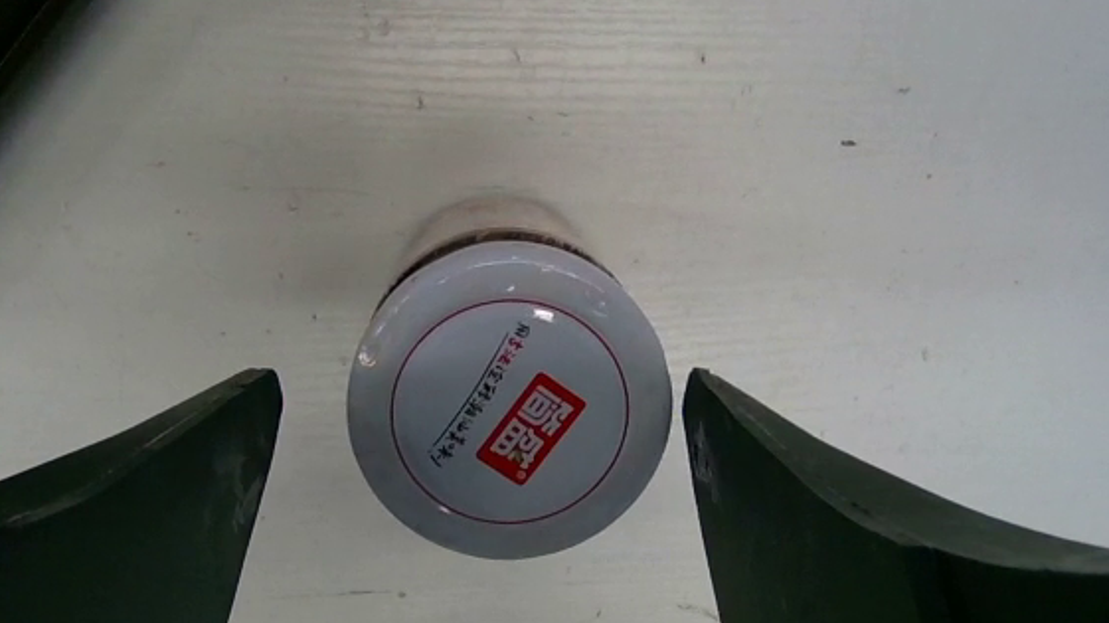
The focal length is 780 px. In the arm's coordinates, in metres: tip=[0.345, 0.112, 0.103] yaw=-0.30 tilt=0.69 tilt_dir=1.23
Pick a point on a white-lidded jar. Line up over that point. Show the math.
White-lidded jar: pixel (512, 424)
Where the gripper would land: (480, 392)
Offset right in the picture ≈ 0.007 m
Offset up in the picture ≈ -0.004 m
Picture right, in the arm's axes = (cos(yaw), sin(yaw)) = (cos(-0.30), sin(-0.30)) = (0.955, -0.296)
Picture up, in the arm's axes = (-sin(yaw), cos(yaw)) = (0.296, 0.955)
Move = offset right × picture right + offset up × picture up = 0.007 × (0.955, -0.296) + (-0.004) × (0.296, 0.955) = (0.006, -0.006) m
Target = tip + move = (0.345, 0.112) + (0.006, -0.006) = (0.351, 0.106) m
Distance to move = √(0.006² + (-0.006)²) = 0.008 m
Lined up before moving (within 0.02 m)? 0.008 < 0.02, so yes
